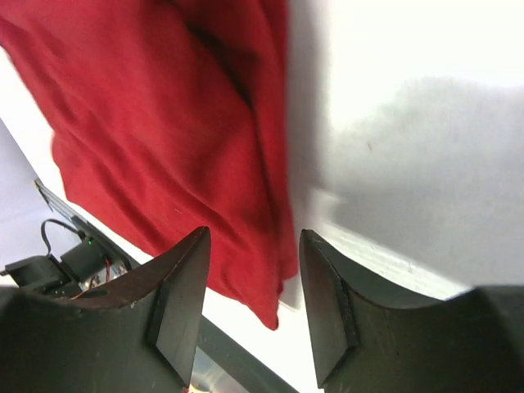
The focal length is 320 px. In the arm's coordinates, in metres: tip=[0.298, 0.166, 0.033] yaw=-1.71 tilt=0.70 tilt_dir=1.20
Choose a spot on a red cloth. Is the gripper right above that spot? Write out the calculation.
Red cloth: at (159, 94)
Spot straight below the gripper: (264, 226)
Gap right in the image ≈ -0.038 m
Gap up in the image ≈ 0.060 m
Image right, in the arm's axes = (cos(yaw), sin(yaw)) = (cos(-1.71), sin(-1.71)) = (-0.139, -0.990)
Image up, in the arm's axes = (-sin(yaw), cos(yaw)) = (0.990, -0.139)
Move = gap right × image right + gap up × image up = -0.038 × (-0.139, -0.990) + 0.060 × (0.990, -0.139) = (0.065, 0.029) m
Goal = tip + move = (0.298, 0.166) + (0.065, 0.029) = (0.363, 0.195) m
Length of the move = √(0.065² + 0.029²) = 0.071 m
Lined up (within 0.02 m)? 0.071 ≥ 0.02, so no
